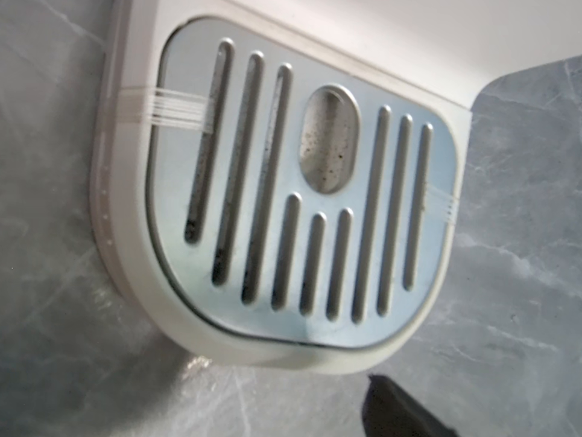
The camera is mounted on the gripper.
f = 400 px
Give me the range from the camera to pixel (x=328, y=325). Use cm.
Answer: About 12.3 cm from the camera.
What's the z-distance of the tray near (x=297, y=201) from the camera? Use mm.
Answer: The camera is 116 mm from the tray near (x=297, y=201).
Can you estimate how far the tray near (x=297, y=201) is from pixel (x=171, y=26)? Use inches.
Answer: Looks like 2.1 in.
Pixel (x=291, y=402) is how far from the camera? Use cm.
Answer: I'd estimate 14.8 cm.
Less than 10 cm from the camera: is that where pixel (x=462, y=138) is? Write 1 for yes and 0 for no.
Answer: 0
